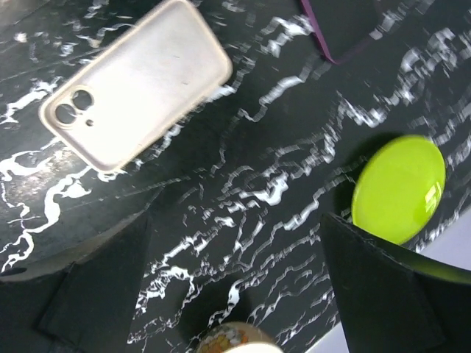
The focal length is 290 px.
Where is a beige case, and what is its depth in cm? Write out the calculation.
Location: (159, 70)
Opposite edges: (69, 146), (209, 28)
Apparent span = √((209 − 69)² + (146 − 28)²) = 183 px
Physical span ≈ 15.6 cm
Depth = focal length × physical span / apparent span = 290 × 15.6 / 183 = 24.7 cm
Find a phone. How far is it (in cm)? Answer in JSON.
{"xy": [342, 23], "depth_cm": 28.8}
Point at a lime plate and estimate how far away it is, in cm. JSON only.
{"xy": [398, 193], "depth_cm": 38.3}
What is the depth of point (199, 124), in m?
0.275
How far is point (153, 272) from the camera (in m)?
0.307
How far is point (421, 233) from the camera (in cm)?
43.8
